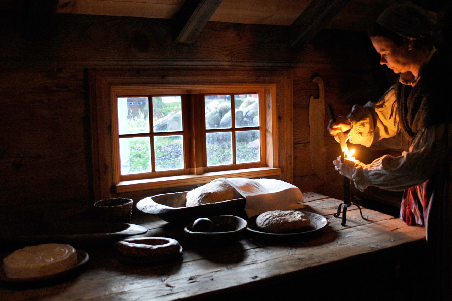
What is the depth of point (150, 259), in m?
1.484
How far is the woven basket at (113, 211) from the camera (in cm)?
187.4
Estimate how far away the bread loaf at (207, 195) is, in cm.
202.1
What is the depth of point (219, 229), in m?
1.752
